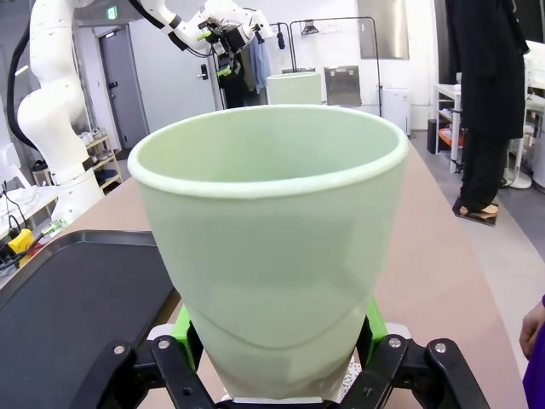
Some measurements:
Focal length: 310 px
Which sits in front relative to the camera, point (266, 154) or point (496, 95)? Point (266, 154).
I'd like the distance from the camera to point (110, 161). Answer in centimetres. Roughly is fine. Approximately 317 centimeters.
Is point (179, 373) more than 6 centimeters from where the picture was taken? Yes.
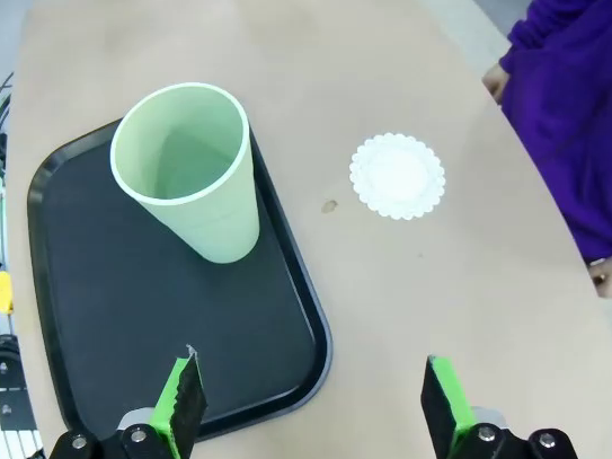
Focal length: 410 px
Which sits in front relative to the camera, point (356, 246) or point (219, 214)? Point (219, 214).
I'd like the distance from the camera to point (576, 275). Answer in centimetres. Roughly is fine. Approximately 37 centimeters.
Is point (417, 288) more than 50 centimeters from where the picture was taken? No.
